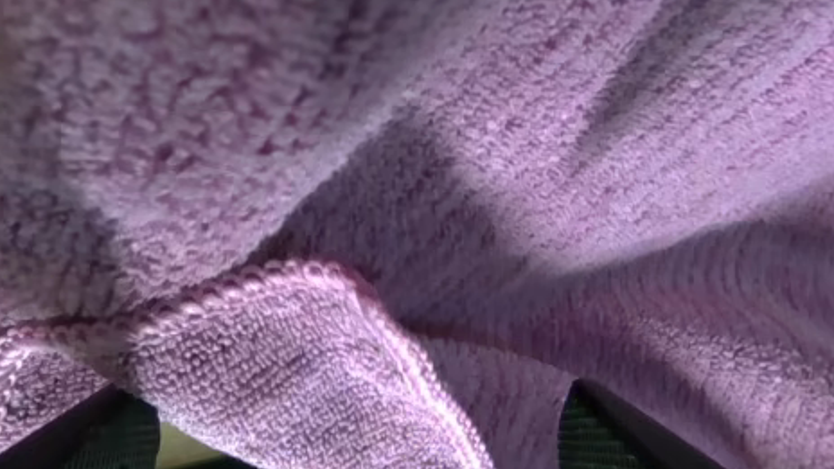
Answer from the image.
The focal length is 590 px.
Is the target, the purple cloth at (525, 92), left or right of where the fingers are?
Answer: right
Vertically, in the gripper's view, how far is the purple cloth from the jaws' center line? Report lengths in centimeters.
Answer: up by 5cm
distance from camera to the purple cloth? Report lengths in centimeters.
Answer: 9cm
